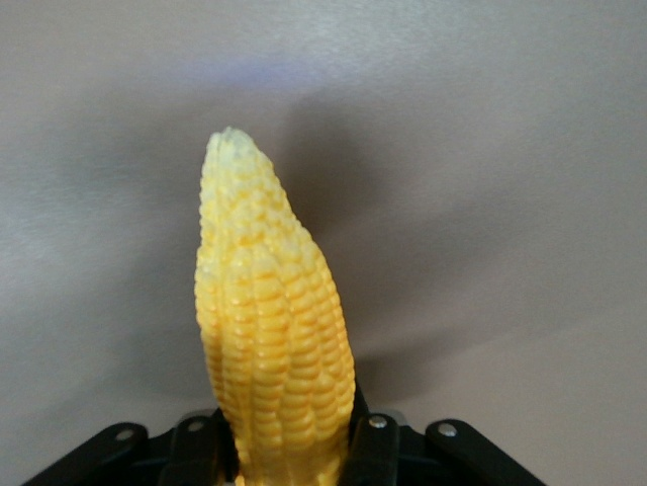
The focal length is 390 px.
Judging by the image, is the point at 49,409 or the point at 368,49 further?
the point at 49,409

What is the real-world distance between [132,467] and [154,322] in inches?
2.28

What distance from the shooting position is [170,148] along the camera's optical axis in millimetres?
127

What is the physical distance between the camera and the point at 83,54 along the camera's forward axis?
11.6 centimetres

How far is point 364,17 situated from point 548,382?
0.534 feet

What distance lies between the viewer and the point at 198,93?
0.12 metres

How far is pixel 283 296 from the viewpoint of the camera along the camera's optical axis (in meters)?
0.10

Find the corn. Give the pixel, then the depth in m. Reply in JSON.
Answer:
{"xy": [273, 334], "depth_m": 0.103}

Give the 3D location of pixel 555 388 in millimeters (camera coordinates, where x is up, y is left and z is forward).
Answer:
(-63, -101, 171)

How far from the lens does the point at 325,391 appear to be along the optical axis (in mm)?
111

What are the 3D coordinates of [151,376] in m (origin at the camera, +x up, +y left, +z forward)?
(-0.054, 0.072, 0.159)

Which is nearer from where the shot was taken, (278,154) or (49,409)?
(278,154)

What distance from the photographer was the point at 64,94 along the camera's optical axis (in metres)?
0.12

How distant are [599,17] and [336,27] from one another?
3.19 inches

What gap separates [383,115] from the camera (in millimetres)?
126

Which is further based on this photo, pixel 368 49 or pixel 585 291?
pixel 585 291

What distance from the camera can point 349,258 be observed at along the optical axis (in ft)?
0.47

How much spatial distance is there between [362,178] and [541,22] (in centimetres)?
7.2
